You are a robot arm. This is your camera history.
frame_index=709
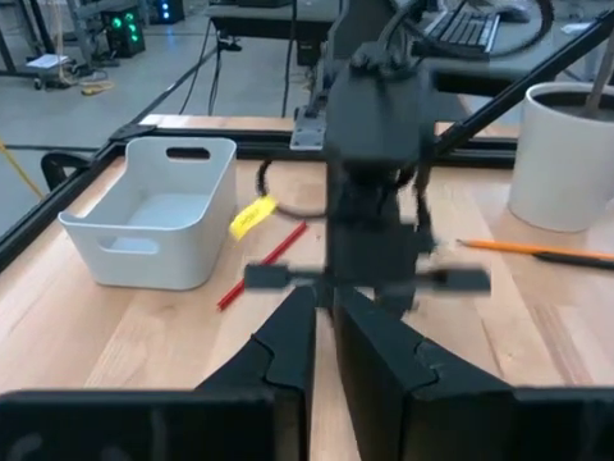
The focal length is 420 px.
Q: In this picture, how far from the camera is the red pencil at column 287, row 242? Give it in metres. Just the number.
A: 0.5
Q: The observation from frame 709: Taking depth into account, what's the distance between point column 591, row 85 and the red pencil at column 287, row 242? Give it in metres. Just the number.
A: 0.4
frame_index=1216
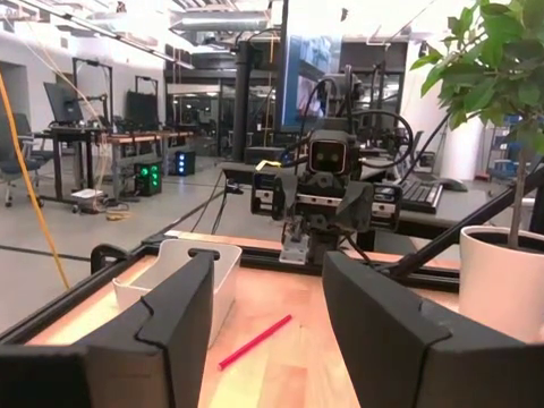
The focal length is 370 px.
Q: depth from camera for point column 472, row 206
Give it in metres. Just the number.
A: 1.1
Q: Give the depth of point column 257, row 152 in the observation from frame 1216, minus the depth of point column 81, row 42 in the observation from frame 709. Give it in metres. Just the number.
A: -2.7
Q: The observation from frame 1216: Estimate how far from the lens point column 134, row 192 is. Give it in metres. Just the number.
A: 4.9
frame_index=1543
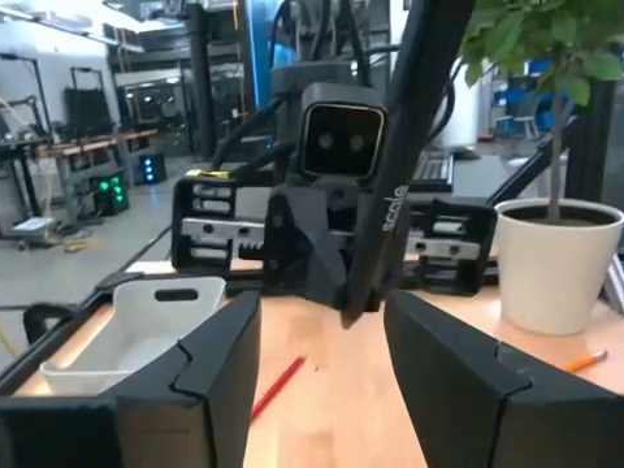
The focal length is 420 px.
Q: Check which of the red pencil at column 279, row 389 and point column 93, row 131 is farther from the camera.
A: point column 93, row 131
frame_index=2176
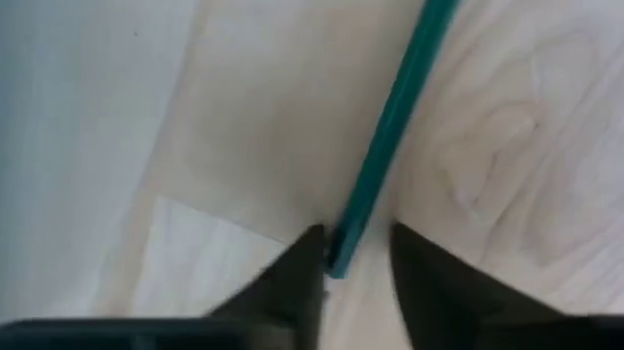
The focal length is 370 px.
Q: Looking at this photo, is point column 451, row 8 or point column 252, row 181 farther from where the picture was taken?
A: point column 252, row 181
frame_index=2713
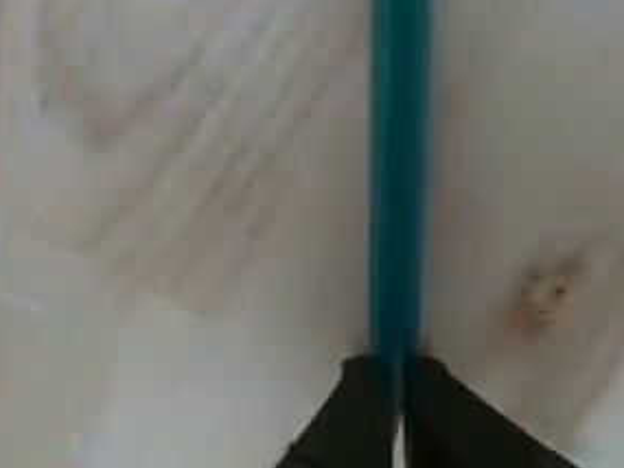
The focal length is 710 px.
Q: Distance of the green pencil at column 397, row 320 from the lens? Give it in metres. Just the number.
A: 0.1
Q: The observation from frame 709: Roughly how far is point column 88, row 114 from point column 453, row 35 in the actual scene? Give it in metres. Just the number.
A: 3.0
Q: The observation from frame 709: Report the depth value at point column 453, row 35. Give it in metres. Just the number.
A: 0.9
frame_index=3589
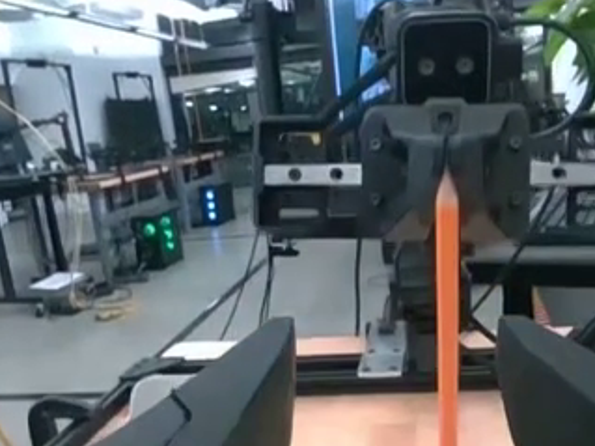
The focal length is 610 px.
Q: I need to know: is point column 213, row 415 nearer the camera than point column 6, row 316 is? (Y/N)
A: Y
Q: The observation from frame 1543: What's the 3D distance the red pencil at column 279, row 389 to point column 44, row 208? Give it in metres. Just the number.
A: 4.6
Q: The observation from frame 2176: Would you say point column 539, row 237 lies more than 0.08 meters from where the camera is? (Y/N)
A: Y
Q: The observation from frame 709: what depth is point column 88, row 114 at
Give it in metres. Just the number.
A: 3.1
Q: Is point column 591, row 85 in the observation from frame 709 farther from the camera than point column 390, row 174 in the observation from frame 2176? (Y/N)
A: Y
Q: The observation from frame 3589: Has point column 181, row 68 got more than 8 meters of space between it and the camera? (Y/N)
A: N
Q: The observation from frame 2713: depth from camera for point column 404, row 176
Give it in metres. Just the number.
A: 0.1
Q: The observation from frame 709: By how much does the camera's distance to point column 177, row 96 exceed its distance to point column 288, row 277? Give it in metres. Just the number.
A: 3.0
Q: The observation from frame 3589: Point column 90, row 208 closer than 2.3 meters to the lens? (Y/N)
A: N
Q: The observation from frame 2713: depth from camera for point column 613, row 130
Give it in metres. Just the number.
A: 0.1
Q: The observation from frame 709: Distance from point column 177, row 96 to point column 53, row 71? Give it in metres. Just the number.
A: 1.3
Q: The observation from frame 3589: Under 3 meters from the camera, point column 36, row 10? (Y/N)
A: N
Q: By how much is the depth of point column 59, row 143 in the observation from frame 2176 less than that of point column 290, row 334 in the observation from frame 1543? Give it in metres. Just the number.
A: 0.4
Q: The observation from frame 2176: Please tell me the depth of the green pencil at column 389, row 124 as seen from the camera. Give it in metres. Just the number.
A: 0.1
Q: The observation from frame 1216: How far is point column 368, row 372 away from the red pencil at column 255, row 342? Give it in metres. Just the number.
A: 0.4
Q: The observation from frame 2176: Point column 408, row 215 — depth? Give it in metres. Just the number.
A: 0.1
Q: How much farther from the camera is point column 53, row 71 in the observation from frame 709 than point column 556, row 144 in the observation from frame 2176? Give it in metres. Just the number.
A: 3.4
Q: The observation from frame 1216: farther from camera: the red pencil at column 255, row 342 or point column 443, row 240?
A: point column 443, row 240
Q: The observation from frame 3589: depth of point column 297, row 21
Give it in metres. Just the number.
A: 1.2
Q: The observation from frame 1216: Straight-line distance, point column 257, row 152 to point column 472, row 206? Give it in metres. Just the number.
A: 0.7
